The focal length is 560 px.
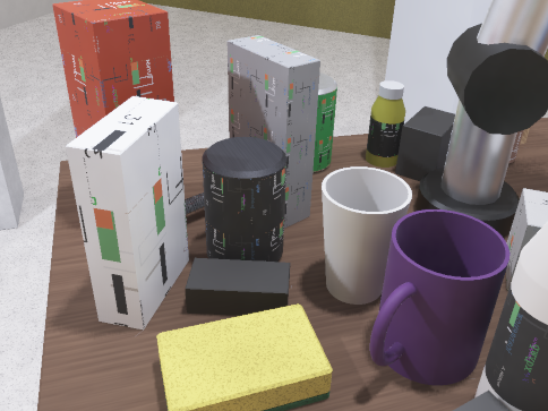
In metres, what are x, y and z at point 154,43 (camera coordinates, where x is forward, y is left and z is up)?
(0.505, 0.105, 0.144)

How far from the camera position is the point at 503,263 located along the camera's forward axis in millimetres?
377

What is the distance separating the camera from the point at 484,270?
1.402 ft

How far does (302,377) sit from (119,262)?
16.1 centimetres

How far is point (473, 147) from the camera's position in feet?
1.771

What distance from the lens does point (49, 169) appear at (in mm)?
2210

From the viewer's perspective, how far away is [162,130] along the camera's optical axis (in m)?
0.435

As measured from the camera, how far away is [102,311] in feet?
1.530

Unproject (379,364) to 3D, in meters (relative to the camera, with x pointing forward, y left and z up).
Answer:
(0.394, -0.076, -0.113)

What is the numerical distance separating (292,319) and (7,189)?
5.271 feet

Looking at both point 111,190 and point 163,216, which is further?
point 163,216

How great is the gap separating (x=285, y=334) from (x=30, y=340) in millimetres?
1254

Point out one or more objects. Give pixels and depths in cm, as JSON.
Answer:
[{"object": "sponge", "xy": [241, 369], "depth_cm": 39.4}, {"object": "box", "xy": [131, 207], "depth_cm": 40.8}]

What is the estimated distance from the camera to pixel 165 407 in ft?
1.329

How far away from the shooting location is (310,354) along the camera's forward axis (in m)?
0.405

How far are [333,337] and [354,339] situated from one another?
0.018 meters
